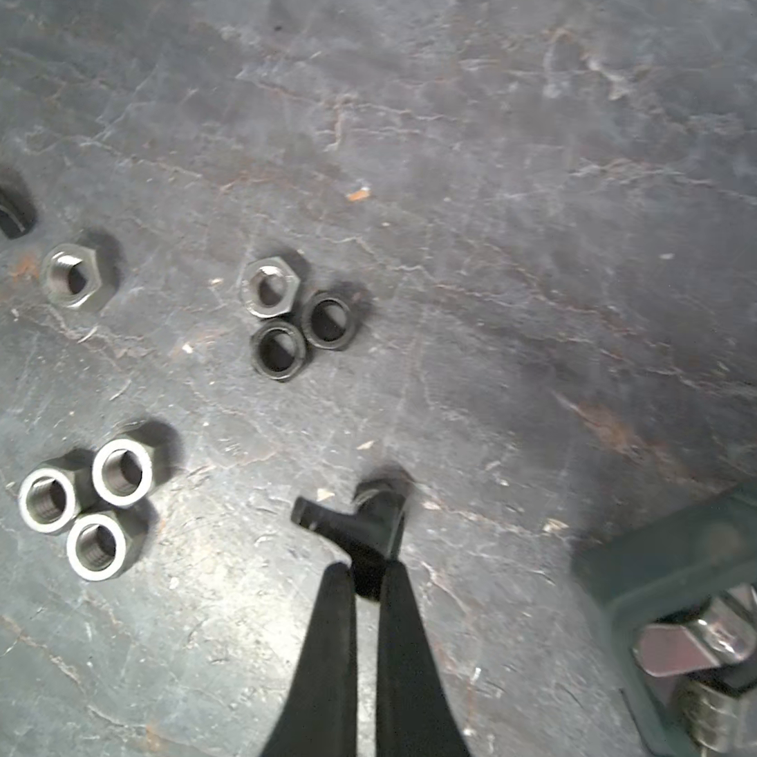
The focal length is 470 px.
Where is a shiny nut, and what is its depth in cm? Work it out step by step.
Location: (77, 285)
Edge pixels: (46, 294), (102, 265)
Size in the image = sqrt((102 - 46)^2 + (294 - 265)^2) = 63 px
True size ≈ 2.4 cm
Distance from the camera = focal length * true size / size in the image = 470 * 2.4 / 63 = 17.9 cm
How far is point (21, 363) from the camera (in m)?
0.192
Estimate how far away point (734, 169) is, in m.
0.178
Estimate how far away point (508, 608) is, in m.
0.175
